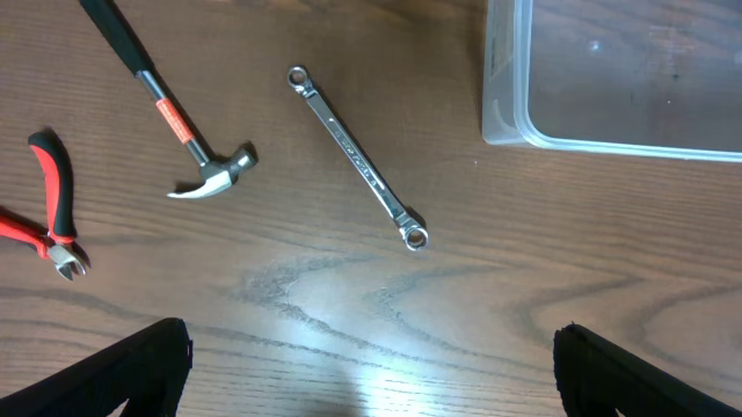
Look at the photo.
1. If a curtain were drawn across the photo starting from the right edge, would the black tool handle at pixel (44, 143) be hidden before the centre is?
No.
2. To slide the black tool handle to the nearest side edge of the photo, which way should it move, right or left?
Left.
